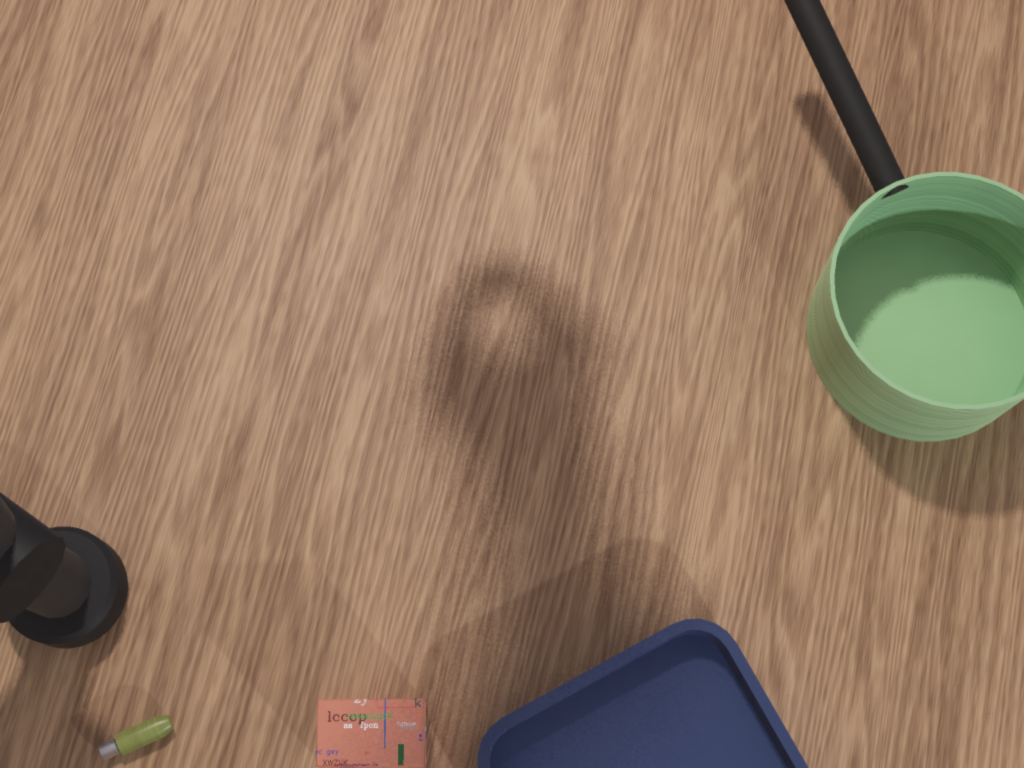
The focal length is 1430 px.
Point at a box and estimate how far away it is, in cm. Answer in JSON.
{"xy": [371, 733], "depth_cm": 92.0}
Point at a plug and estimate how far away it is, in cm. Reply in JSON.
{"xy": [136, 737], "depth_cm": 95.4}
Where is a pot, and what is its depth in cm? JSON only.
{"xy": [915, 281], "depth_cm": 105.7}
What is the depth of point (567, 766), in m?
0.959
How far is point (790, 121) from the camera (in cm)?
109.9
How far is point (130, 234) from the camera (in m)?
1.075
